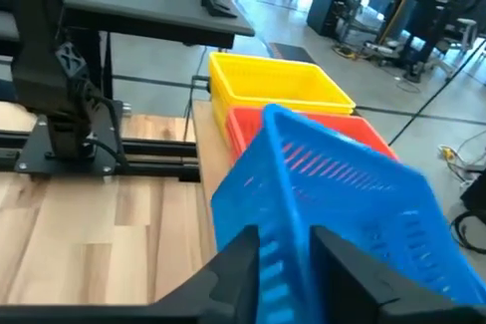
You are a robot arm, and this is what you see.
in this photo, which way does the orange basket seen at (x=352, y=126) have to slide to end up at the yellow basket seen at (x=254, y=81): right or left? Left
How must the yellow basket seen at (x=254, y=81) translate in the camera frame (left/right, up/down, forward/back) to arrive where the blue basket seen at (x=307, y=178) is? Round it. 3 centimetres to the right; 13 centimetres down; 23 centimetres back
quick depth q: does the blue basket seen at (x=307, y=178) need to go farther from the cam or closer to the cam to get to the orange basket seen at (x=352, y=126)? Farther
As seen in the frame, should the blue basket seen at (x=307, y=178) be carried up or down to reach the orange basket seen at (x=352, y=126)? Up
